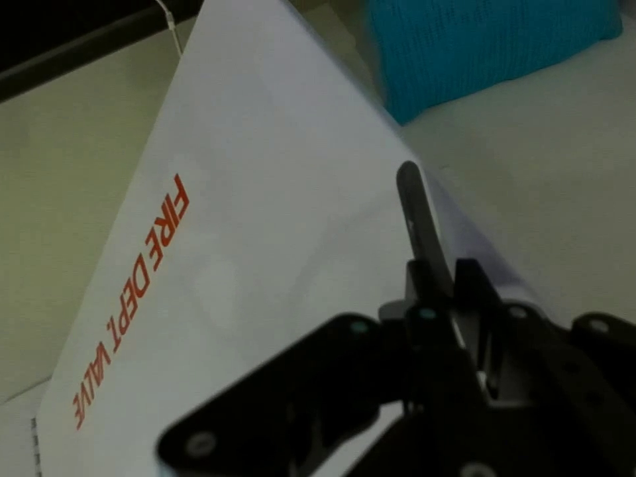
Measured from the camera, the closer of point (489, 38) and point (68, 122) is point (489, 38).
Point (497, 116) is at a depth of 84.3 centimeters.
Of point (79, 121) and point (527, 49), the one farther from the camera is point (79, 121).
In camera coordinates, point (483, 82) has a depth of 87.2 centimeters.
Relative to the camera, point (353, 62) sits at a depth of 99.9 centimeters.
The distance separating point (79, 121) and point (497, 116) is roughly 88.6 centimeters.
